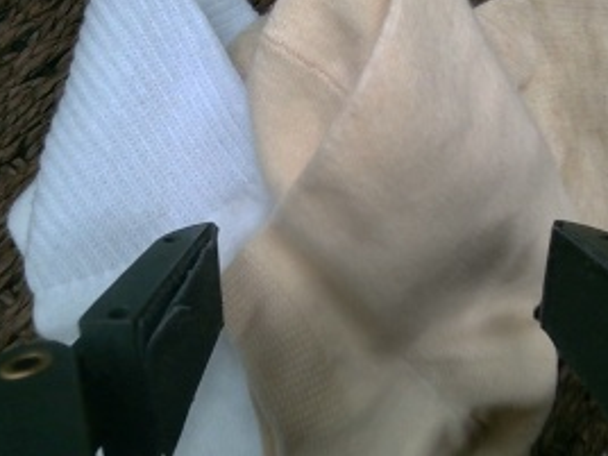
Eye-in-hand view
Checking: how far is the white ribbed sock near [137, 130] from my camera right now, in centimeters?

It's roughly 11.7 centimeters from the lens.

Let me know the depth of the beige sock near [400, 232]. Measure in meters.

Roughly 0.098 meters.

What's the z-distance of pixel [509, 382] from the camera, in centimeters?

That's 11.7 centimeters.

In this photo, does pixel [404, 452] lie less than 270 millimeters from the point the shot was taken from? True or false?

true

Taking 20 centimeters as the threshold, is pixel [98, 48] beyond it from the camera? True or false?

false

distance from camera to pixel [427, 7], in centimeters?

Roughly 8.7 centimeters from the viewpoint.

